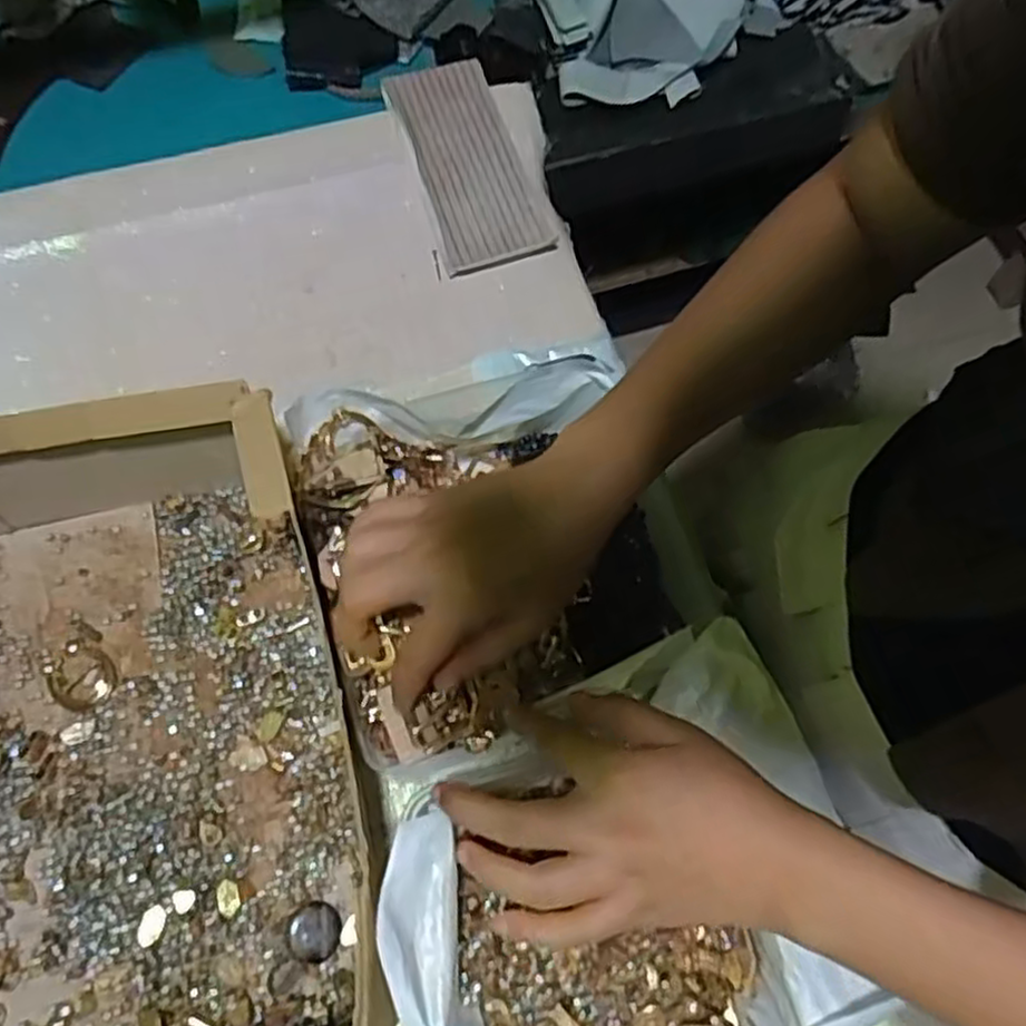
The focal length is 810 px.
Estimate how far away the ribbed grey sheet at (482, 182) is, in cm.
61.2
